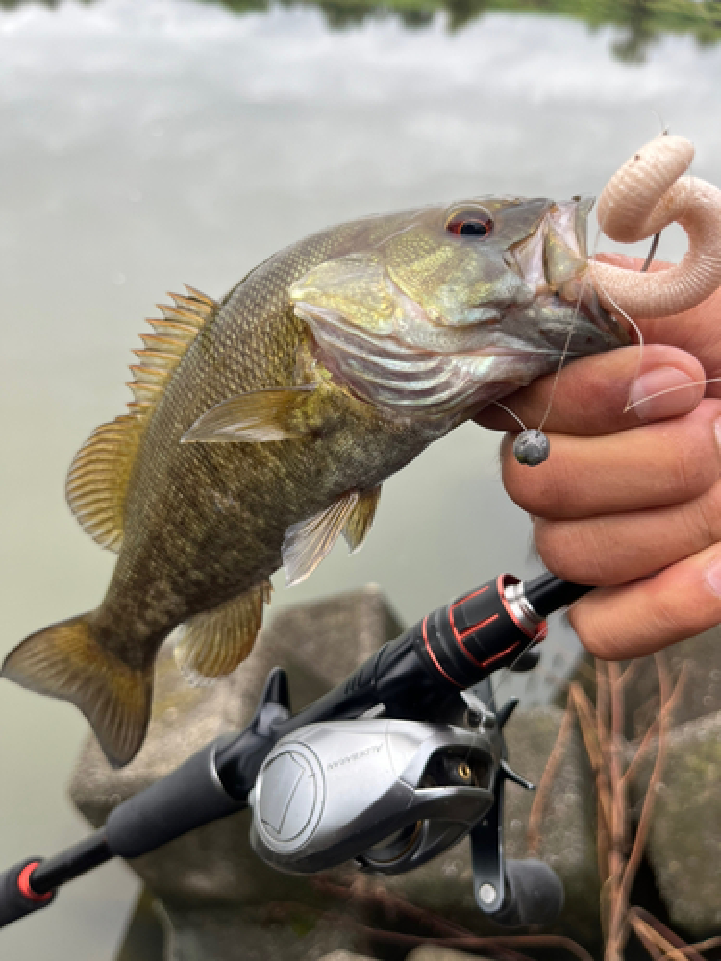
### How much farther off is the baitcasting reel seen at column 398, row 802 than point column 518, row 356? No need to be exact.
approximately 31 mm

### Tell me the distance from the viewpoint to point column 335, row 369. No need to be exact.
approximately 218 mm

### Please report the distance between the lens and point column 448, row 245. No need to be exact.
approximately 210 mm

